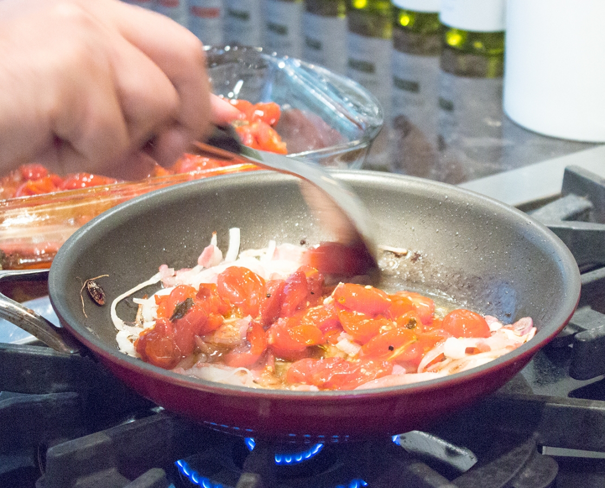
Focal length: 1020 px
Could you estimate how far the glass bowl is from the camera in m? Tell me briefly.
0.700 meters or so.
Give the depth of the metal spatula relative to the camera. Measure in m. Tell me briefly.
0.489 meters from the camera.
